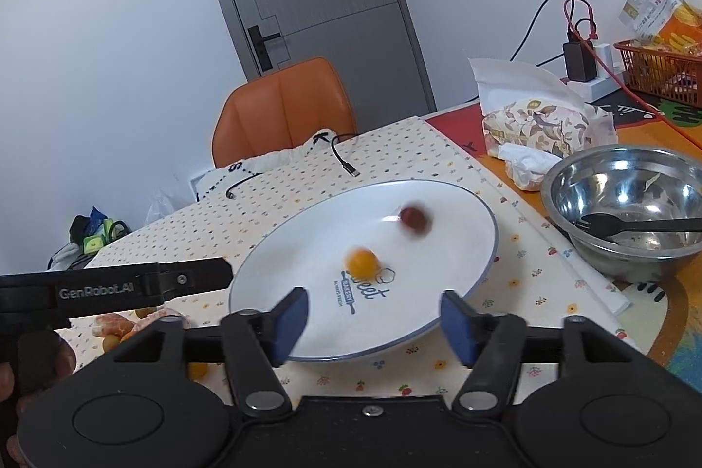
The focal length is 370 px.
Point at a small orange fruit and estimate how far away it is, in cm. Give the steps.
Pixel: (360, 261)
Edges: (347, 253), (377, 276)
Span in pixels = sqrt((377 - 347)**2 + (276 - 253)**2) = 38 px
Physical span ~ 2.9 cm
Depth = focal length * physical span / span in pixels = 370 * 2.9 / 38 = 28.2 cm
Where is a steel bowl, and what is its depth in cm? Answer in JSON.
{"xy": [637, 211], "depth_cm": 22.8}
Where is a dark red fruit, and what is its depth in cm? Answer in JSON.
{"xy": [415, 219], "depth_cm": 30.9}
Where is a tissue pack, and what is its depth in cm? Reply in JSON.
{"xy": [540, 121], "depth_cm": 33.4}
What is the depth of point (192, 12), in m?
1.437
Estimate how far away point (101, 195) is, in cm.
164.7
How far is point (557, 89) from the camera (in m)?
0.314
